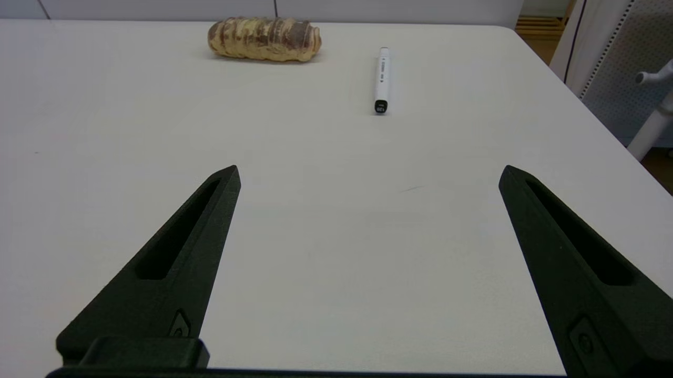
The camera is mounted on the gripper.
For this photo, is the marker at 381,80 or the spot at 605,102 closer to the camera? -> marker at 381,80
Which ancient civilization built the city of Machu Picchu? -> Machu Picchu was built by the Inca civilization in the fifteenth century.
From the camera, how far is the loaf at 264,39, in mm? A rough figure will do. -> 446
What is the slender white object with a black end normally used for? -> Writing or drawing
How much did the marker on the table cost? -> The price of the marker cannot be determined from the photo.
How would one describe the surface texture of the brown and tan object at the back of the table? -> Ridged and uneven
